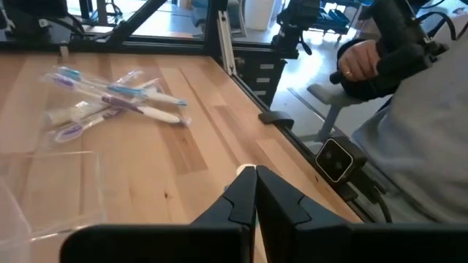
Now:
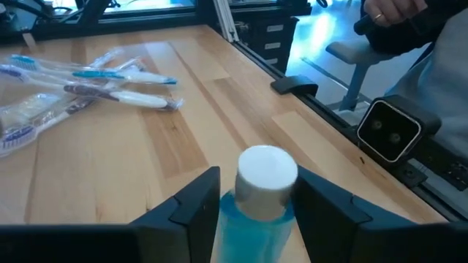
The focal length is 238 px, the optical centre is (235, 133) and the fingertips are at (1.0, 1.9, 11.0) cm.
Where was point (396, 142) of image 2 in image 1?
[339, 168]
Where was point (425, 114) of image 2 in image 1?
[358, 152]
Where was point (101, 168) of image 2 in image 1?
[131, 162]
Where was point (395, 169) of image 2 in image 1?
[338, 188]
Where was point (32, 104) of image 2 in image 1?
[81, 109]
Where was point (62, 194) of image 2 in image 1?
[104, 177]
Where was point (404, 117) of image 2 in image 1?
[344, 152]
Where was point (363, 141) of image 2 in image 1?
[319, 165]
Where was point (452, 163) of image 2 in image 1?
[370, 185]
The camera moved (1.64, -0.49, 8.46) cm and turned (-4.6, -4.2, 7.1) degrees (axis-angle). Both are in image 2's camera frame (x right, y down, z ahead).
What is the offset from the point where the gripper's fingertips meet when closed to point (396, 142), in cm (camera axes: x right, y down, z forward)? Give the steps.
In image 1: (339, 168)
Lens distortion: small
Without the rotation = (339, 168) rotated by (4.6, 4.2, -7.1) degrees = (362, 135)
Shift in x = 362 - 396 = -34 px
Pixels from centre = 362 - 235 = 127 px
Depth = (focal length · move right - pixels from centre · move ahead) / shift = (238 · 1.64 - 127 · 8.46) / (-34) = (390.32 - 1074.42) / (-34) = -684.1 / (-34) = 20.1 cm
Right of the camera ≈ 13.8 cm
Down from the camera ≈ 0.7 cm
From the fingertips = (right, down, depth) - fingertips = (13.8, 0.7, 20.1) - (1.0, 1.9, 11.0) = (12.8, -1.2, 9.1) cm
Would the fingertips close on that exact spot? no
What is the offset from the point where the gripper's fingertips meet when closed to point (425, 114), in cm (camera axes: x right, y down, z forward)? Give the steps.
In image 1: (358, 152)
Lens distortion: small
Without the rotation = (358, 152) rotated by (4.6, 4.2, -7.1) degrees = (381, 116)
Shift in x = 381 - 425 = -44 px
Pixels from centre = 381 - 235 = 146 px
Depth = (focal length · move right - pixels from centre · move ahead) / shift = (238 · 1.64 - 146 · 8.46) / (-44) = (390.32 - 1235.16) / (-44) = -844.84 / (-44) = 19.2 cm
Right of the camera ≈ 15.5 cm
Down from the camera ≈ -1.6 cm
From the fingertips = (right, down, depth) - fingertips = (15.5, -1.6, 19.2) - (1.0, 1.9, 11.0) = (14.5, -3.5, 8.2) cm
Would the fingertips close on that exact spot? no
